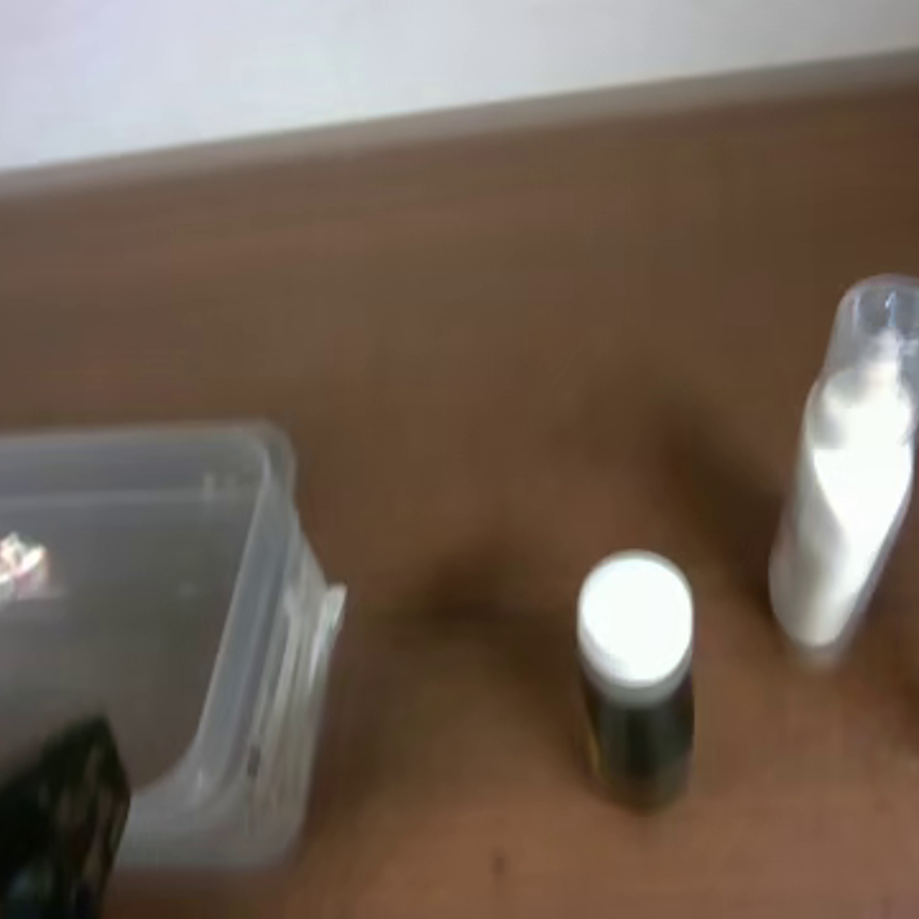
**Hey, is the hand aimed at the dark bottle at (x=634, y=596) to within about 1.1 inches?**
Nope.

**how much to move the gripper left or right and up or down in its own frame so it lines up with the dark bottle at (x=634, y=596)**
1.1 inches right; 2.0 inches down.

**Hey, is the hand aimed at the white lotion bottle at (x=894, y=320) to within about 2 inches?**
Nope.

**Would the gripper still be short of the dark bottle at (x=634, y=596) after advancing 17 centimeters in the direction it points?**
Nope.

